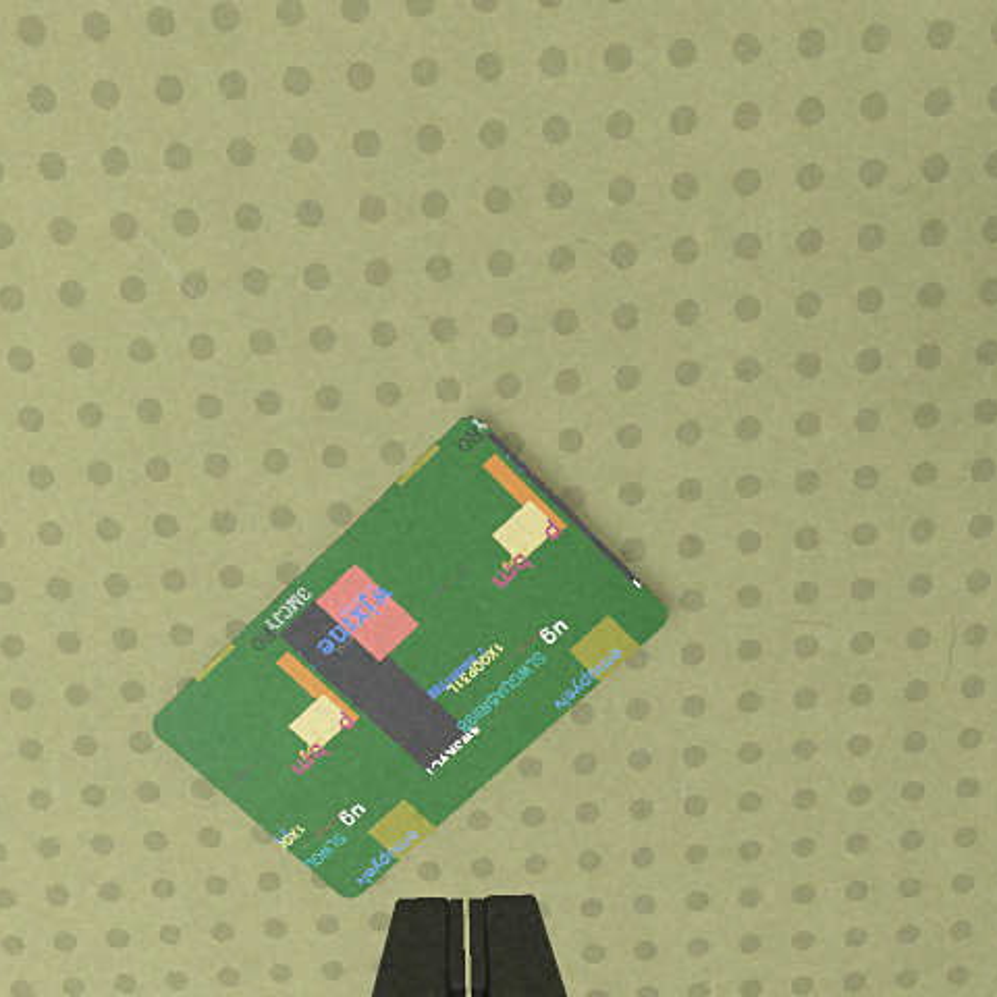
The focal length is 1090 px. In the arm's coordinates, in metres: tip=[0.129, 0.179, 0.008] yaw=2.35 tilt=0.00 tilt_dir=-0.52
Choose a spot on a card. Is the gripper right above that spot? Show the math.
Card: at (410, 661)
Spot straight below the gripper: (462, 731)
Gap right in the picture ≈ -0.010 m
Gap up in the picture ≈ 0.014 m
Picture right, in the arm's axes = (cos(yaw), sin(yaw)) = (cos(2.35), sin(2.35)) = (-0.703, 0.711)
Picture up, in the arm's axes = (-sin(yaw), cos(yaw)) = (-0.711, -0.703)
Move = gap right · picture right + gap up · picture up = -0.010 · (-0.703, 0.711) + 0.014 · (-0.711, -0.703) = (-0.003, -0.017) m
Target = tip + move = (0.129, 0.179) + (-0.003, -0.017) = (0.126, 0.162) m
Distance to move = √((-0.003)² + (-0.017)²) = 0.017 m
Lined up (within 0.02 m)? 0.017 < 0.02, so yes
